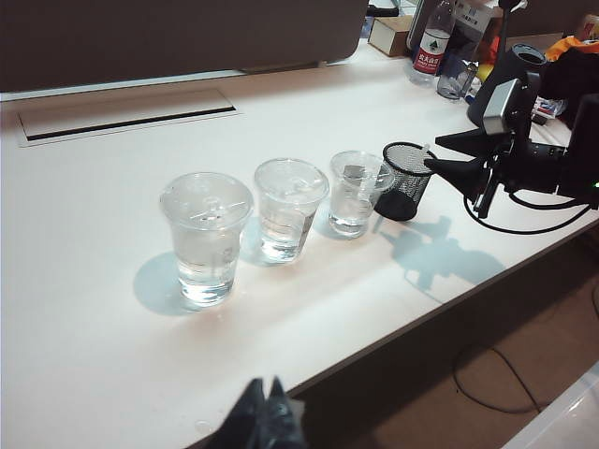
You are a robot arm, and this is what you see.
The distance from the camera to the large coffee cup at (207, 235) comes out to 42.4 centimetres.
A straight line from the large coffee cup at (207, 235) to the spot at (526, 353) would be 138.7 centimetres long.
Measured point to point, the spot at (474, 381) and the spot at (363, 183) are 102.3 centimetres apart.
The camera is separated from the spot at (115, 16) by 75.8 centimetres.
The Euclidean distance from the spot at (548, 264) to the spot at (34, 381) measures 188.8 centimetres.
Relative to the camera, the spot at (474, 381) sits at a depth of 133.2 centimetres.
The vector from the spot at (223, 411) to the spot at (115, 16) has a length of 69.6 centimetres.
